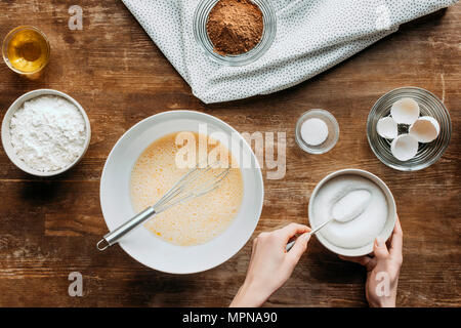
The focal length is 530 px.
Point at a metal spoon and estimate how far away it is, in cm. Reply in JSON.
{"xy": [340, 213], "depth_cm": 85.5}
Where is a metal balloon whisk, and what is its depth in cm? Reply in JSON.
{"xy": [172, 198], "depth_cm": 86.0}
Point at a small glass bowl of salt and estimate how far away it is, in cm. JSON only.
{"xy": [317, 131], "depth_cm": 87.5}
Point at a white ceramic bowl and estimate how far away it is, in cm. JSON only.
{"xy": [145, 238], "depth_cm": 85.4}
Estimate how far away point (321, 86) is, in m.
0.89
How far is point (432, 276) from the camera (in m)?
0.89
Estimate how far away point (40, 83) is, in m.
0.90
